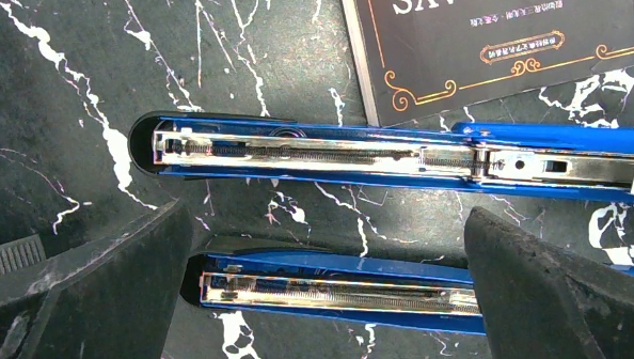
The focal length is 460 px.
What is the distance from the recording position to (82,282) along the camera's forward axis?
0.089 metres

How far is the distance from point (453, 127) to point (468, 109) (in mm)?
11

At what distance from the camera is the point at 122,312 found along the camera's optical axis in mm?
105

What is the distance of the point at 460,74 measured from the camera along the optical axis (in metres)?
0.193

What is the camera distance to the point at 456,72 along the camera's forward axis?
193 mm

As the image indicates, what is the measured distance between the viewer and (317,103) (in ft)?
0.681

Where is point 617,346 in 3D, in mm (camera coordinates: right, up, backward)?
(46, -26, -69)

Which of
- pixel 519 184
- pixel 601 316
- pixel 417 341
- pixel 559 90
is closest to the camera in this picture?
pixel 601 316

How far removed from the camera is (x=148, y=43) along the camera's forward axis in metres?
0.201

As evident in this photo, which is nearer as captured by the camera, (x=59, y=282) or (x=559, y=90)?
(x=59, y=282)

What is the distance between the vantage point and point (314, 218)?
0.217 metres

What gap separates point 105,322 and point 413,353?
0.172 metres

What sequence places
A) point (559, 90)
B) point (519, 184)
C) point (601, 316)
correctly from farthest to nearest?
point (559, 90)
point (519, 184)
point (601, 316)

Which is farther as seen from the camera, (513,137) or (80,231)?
(80,231)

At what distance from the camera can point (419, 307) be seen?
0.660 ft

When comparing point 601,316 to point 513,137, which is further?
point 513,137

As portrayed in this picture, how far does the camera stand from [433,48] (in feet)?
0.620

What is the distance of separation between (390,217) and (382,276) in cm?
2.9

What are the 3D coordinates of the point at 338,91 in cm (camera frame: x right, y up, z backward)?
(1.0, 4.0, -20.7)

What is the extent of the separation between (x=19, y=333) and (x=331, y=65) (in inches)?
6.33

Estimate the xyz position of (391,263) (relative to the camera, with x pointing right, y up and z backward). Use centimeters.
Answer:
(3.5, -3.9, -21.5)

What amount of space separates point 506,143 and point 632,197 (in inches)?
2.59

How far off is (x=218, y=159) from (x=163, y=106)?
1.55 inches
